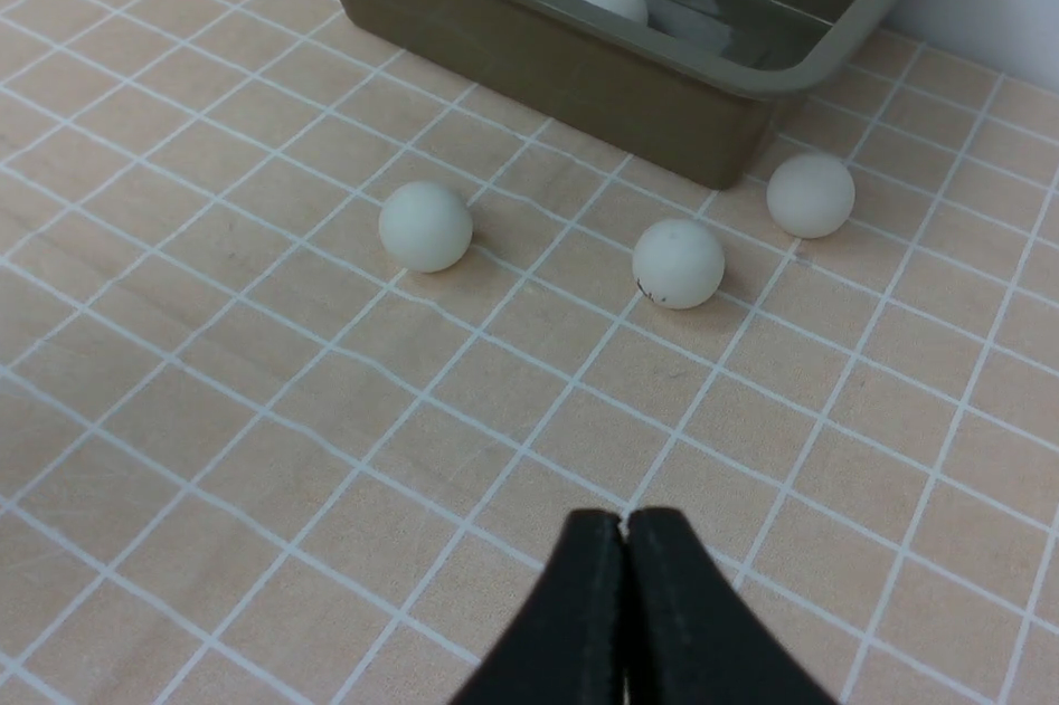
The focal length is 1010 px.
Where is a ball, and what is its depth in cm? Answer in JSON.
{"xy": [423, 222], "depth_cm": 42.6}
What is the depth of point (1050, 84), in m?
0.578
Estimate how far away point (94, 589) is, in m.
0.349
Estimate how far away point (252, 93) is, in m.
0.521
